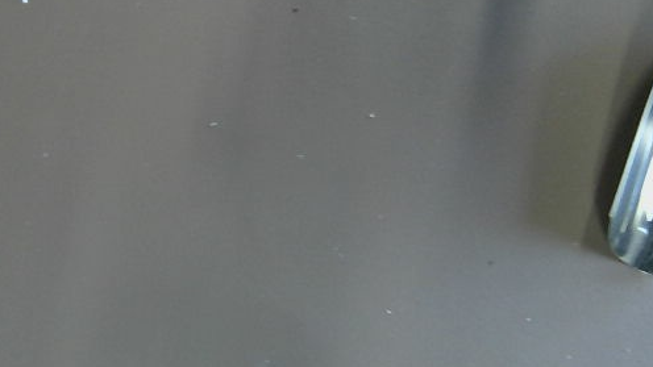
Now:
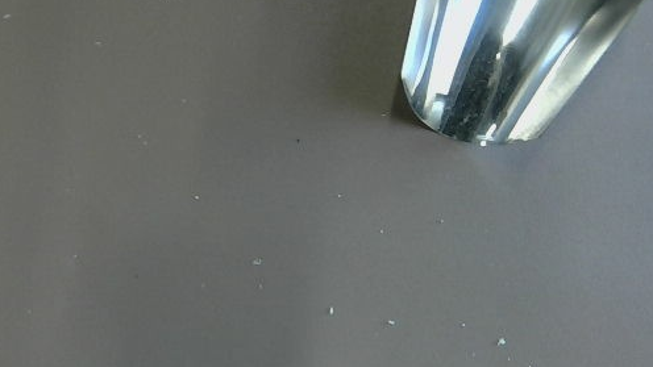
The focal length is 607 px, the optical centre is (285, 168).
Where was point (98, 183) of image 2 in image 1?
[293, 290]
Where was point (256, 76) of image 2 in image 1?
[452, 198]
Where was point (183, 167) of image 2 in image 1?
[378, 280]
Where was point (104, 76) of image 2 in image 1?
[305, 187]
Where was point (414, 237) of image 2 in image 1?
[599, 364]
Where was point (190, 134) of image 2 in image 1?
[386, 249]
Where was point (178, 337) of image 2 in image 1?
out of view
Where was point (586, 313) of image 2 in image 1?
out of view
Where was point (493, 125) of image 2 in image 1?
out of view
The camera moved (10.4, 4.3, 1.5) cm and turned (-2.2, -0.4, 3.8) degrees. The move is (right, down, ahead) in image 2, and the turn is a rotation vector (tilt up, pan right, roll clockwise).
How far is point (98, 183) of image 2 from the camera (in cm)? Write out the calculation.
Same point in image 1: (293, 290)
Lens distortion: small
Corrected for the turn = (293, 290) rotated by (2.2, 0.4, -3.8) degrees = (304, 265)
Shift in x = 304 - 98 = 206 px
Pixels from centre = 304 - 285 = 19 px
Depth = (focal length * move right - pixels from centre * move ahead) / shift = (607 * 10.4 - 19 * 1.5) / 206 = (6312.8 - 28.5) / 206 = 6284.3 / 206 = 30.5 cm
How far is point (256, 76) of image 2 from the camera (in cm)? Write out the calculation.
Same point in image 1: (452, 198)
Lens distortion: small
Corrected for the turn = (452, 198) rotated by (2.2, 0.4, -3.8) degrees = (457, 163)
Shift in x = 457 - 256 = 201 px
Pixels from centre = 457 - 285 = 172 px
Depth = (focal length * move right - pixels from centre * move ahead) / shift = (607 * 10.4 - 172 * 1.5) / 201 = (6312.8 - 258) / 201 = 6054.8 / 201 = 30.1 cm
